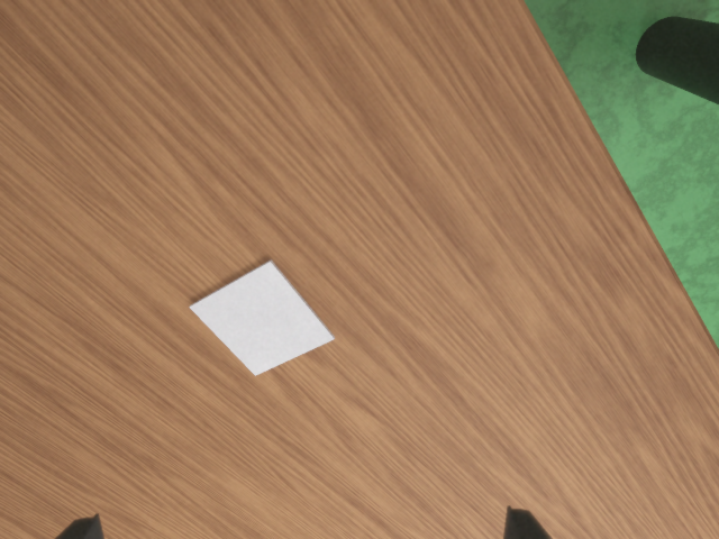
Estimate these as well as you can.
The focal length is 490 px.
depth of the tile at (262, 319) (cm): 26.9
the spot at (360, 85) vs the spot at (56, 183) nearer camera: spot at (360, 85)
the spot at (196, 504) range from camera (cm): 37.3
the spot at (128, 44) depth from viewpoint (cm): 20.2
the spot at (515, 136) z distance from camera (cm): 20.8
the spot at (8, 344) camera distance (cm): 29.9
